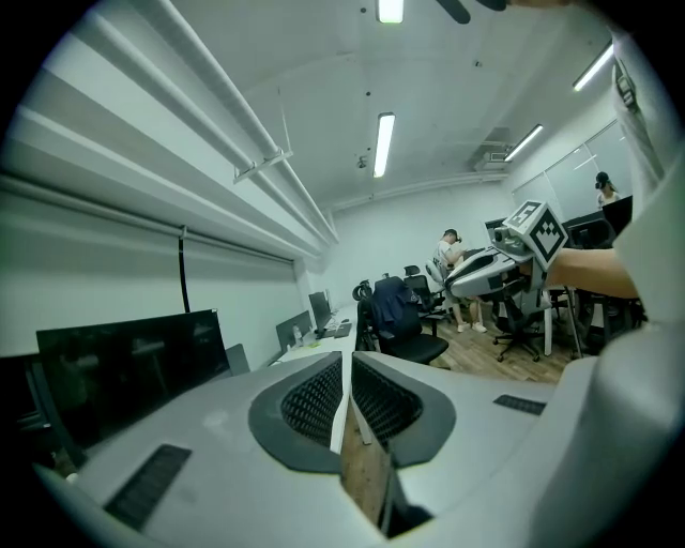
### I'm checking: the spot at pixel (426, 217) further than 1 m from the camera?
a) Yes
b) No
a

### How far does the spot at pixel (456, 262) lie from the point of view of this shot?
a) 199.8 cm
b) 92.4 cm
a

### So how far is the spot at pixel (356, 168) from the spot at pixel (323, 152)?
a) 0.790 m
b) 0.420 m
a

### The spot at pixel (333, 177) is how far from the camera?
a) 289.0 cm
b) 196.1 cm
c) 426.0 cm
a

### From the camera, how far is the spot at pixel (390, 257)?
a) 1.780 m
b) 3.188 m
b

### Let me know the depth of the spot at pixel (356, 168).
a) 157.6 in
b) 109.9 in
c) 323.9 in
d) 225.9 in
b

